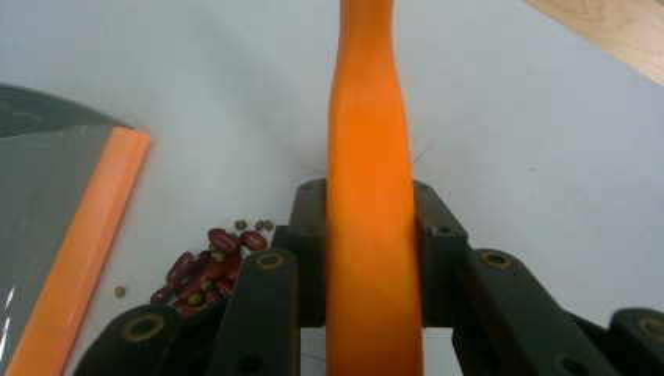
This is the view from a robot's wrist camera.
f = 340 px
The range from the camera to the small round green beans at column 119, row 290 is 148 mm.
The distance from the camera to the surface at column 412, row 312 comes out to 77 mm.
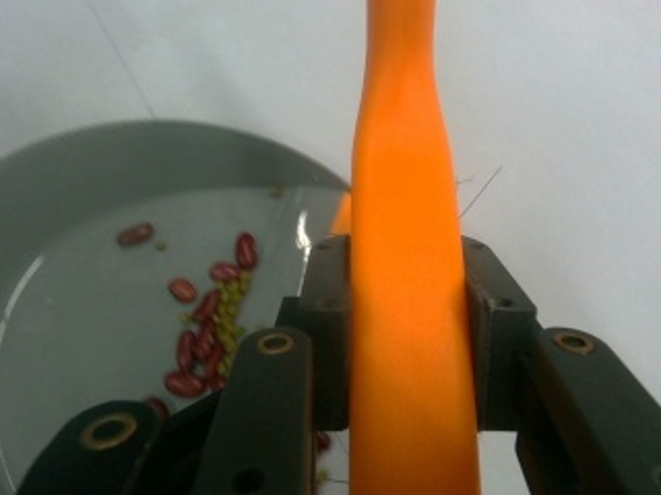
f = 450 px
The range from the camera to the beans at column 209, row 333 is 186 mm.
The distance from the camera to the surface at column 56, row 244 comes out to 206 mm.
